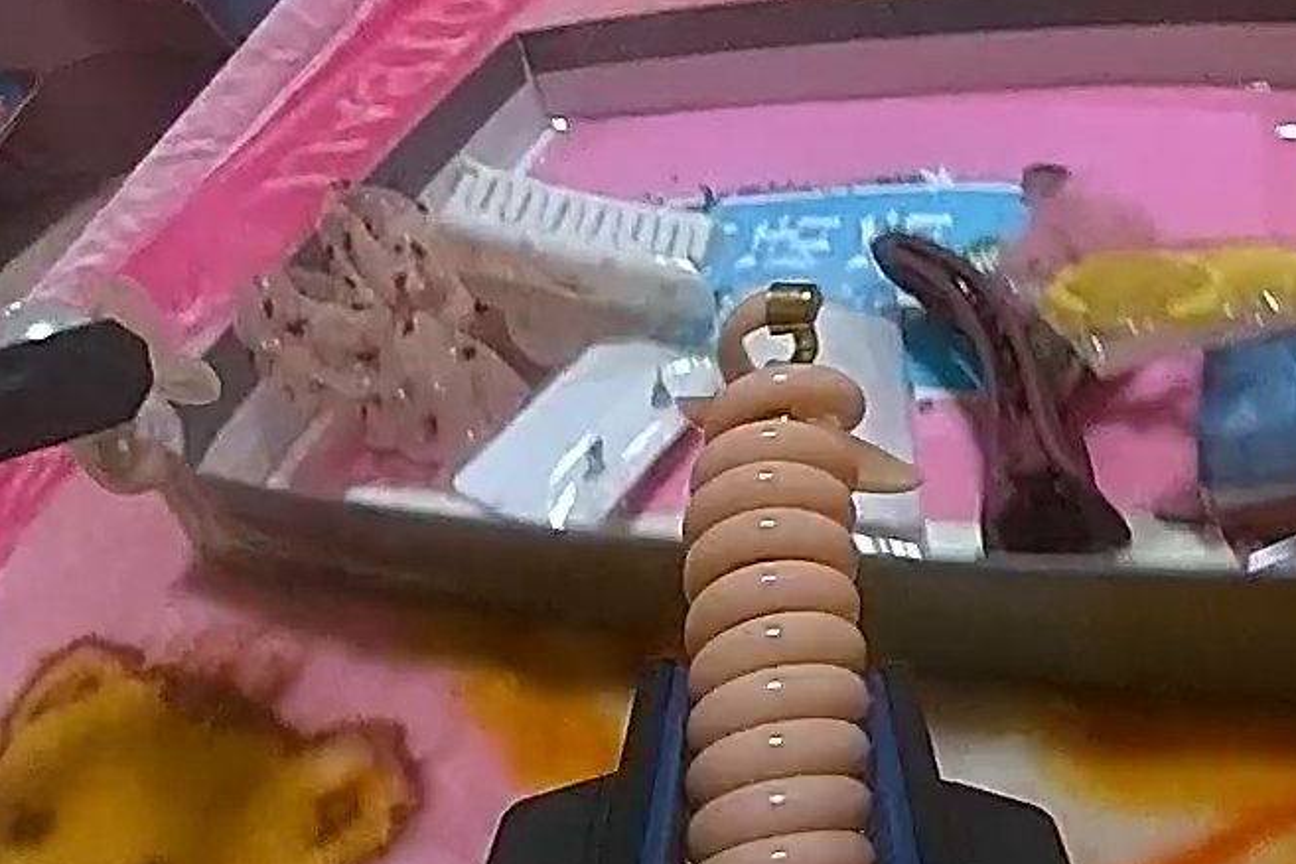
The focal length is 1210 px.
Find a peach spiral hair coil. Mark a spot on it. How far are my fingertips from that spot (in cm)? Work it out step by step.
Where the fingertips would meet: at (783, 736), depth ≈ 12.9 cm
Peach spiral hair coil: at (778, 626), depth ≈ 11.4 cm
Forward = object depth - fingertip depth = 11.4 - 12.9 = -1.5 cm
Right of the fingertips ≈ -0.1 cm
Down from the fingertips ≈ -1.5 cm
Straight-line distance = sqrt(forward^2 + right^2 + down^2) = sqrt((-1.5)^2 + (-0.1)^2 + (-1.5)^2) = 2.1 cm
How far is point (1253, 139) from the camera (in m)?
0.326
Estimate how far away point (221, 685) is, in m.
0.271
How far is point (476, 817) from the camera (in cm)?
22.5
